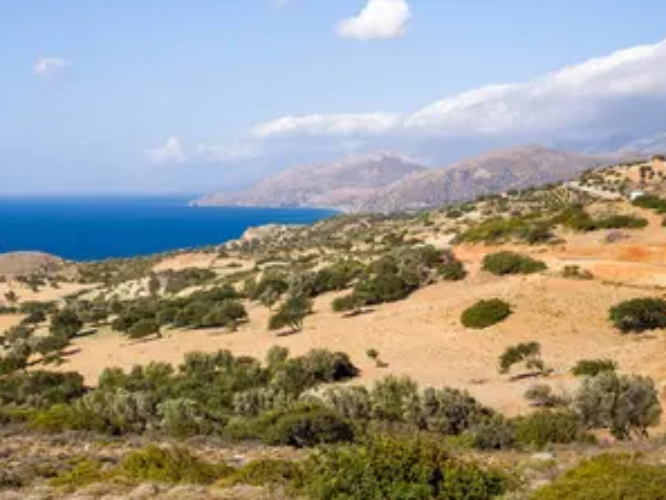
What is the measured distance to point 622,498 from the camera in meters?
12.3

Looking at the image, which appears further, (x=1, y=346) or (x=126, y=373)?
(x=1, y=346)

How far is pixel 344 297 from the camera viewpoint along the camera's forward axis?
48.1m

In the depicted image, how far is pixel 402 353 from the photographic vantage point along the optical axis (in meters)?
36.6

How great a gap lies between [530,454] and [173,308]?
34346 mm

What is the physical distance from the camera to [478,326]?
39147 mm

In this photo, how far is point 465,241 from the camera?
6157 centimetres

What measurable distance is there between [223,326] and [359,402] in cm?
2124

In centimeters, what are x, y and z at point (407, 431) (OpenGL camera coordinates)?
(228, -573, -2274)

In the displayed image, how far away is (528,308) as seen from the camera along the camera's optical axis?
40.1 meters

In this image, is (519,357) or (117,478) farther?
(519,357)

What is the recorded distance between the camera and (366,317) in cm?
4378

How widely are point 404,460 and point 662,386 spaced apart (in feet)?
57.3

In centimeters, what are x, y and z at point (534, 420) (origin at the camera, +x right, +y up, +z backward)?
(597, -514, -2202)

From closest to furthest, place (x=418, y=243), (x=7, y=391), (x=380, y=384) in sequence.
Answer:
(x=380, y=384), (x=7, y=391), (x=418, y=243)

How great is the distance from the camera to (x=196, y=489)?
14.6m

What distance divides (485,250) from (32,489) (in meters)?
45.5

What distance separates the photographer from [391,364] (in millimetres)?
34800

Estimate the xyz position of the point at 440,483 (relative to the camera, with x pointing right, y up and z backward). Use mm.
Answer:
(2029, -4461, -13789)

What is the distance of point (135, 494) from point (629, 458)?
35.5ft

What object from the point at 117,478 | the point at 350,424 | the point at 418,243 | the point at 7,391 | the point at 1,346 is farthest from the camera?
the point at 418,243

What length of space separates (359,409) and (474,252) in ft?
109

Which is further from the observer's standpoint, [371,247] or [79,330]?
[371,247]
